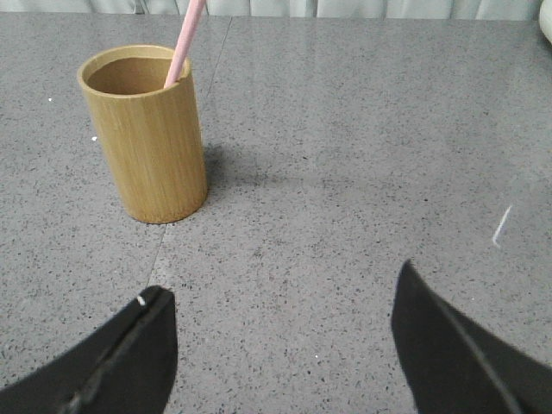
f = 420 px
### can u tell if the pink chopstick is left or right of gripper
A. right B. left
B

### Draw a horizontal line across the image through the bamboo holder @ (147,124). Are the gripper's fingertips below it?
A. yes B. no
A

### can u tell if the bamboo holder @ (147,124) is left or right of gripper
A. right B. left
B

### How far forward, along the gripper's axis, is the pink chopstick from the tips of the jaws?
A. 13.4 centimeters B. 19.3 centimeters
B

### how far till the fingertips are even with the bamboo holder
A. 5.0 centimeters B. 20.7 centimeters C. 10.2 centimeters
B

